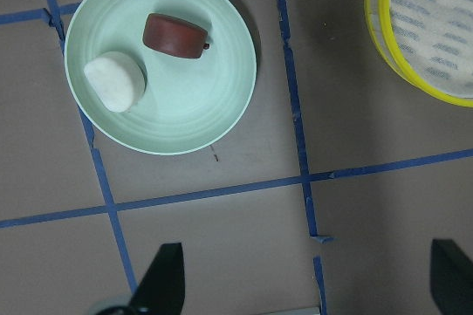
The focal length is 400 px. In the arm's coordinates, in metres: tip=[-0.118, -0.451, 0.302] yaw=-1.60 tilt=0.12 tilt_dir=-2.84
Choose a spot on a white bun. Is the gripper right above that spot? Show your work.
White bun: at (114, 81)
Going straight down, the gripper lands at: (273, 94)
Offset right in the image: about -0.164 m
Offset up in the image: about 0.027 m
Image right, in the arm's axes = (cos(yaw), sin(yaw)) = (cos(-1.60), sin(-1.60)) = (-0.029, -1.000)
Image up, in the arm's axes = (-sin(yaw), cos(yaw)) = (1.000, -0.029)
Move = offset right * image right + offset up * image up = -0.164 * (-0.029, -1.000) + 0.027 * (1.000, -0.029) = (0.032, 0.163) m
Goal = tip + move = (-0.118, -0.451) + (0.032, 0.163) = (-0.086, -0.288) m
Length of the move = sqrt(0.032^2 + 0.163^2) = 0.166 m
Lined up (within 0.02 m)? 0.166 >= 0.02, so no
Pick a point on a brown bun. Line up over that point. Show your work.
Brown bun: at (174, 36)
Going straight down, the gripper lands at: (273, 94)
Offset right in the image: about -0.098 m
Offset up in the image: about 0.071 m
Image right, in the arm's axes = (cos(yaw), sin(yaw)) = (cos(-1.60), sin(-1.60)) = (-0.029, -1.000)
Image up, in the arm's axes = (-sin(yaw), cos(yaw)) = (1.000, -0.029)
Move = offset right * image right + offset up * image up = -0.098 * (-0.029, -1.000) + 0.071 * (1.000, -0.029) = (0.074, 0.096) m
Goal = tip + move = (-0.118, -0.451) + (0.074, 0.096) = (-0.044, -0.355) m
Length of the move = sqrt(0.074^2 + 0.096^2) = 0.121 m
Already lined up (within 0.02 m)? 0.121 >= 0.02, so no
